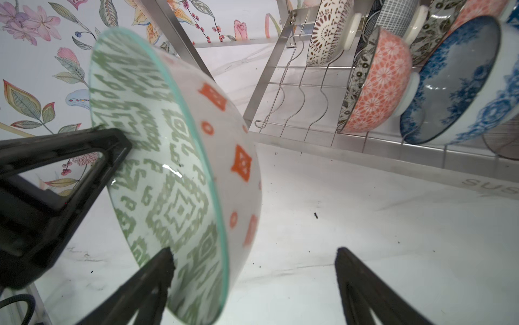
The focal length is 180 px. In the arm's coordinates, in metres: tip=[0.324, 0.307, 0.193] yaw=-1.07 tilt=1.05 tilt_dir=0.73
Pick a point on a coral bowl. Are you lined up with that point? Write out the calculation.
Coral bowl: pixel (379, 84)
Where the gripper would land if lowered straight down: (301, 264)
Error right in the picture ≈ 0.113 m
Error up in the picture ≈ 0.138 m
Picture right, in the arm's axes = (cos(yaw), sin(yaw)) = (cos(-1.07), sin(-1.07)) = (0.480, -0.877)
Picture up, in the arm's axes = (-sin(yaw), cos(yaw)) = (0.877, 0.480)
Move = error right · picture right + error up · picture up = 0.113 · (0.480, -0.877) + 0.138 · (0.877, 0.480) = (0.175, -0.033) m
Goal = tip + move = (0.324, 0.307) + (0.175, -0.033) = (0.499, 0.274) m
Length of the move = √(0.175² + (-0.033)²) = 0.178 m
Lined up (within 0.02 m)? 0.178 ≥ 0.02, so no
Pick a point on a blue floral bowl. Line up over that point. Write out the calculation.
Blue floral bowl: pixel (455, 84)
Where the gripper would land if lowered straight down: (301, 264)
Error right in the picture ≈ 0.213 m
Error up in the picture ≈ 0.168 m
Picture right, in the arm's axes = (cos(yaw), sin(yaw)) = (cos(-1.07), sin(-1.07)) = (0.480, -0.877)
Picture up, in the arm's axes = (-sin(yaw), cos(yaw)) = (0.877, 0.480)
Move = error right · picture right + error up · picture up = 0.213 · (0.480, -0.877) + 0.168 · (0.877, 0.480) = (0.250, -0.106) m
Goal = tip + move = (0.324, 0.307) + (0.250, -0.106) = (0.574, 0.201) m
Length of the move = √(0.250² + (-0.106)²) = 0.272 m
Lined up already (within 0.02 m)? 0.272 ≥ 0.02, so no
